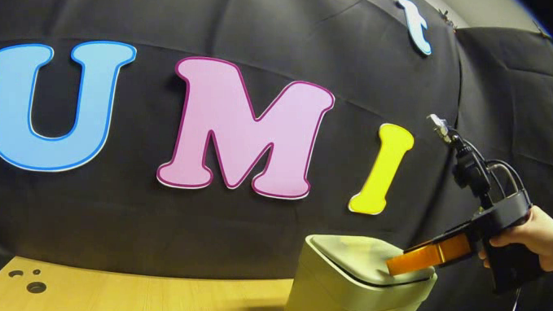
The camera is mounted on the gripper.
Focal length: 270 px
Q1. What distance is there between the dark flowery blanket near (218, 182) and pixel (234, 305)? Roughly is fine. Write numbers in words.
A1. not visible

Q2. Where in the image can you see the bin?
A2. (353, 294)

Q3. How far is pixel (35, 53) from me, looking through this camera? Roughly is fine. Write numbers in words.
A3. thirty-one centimetres

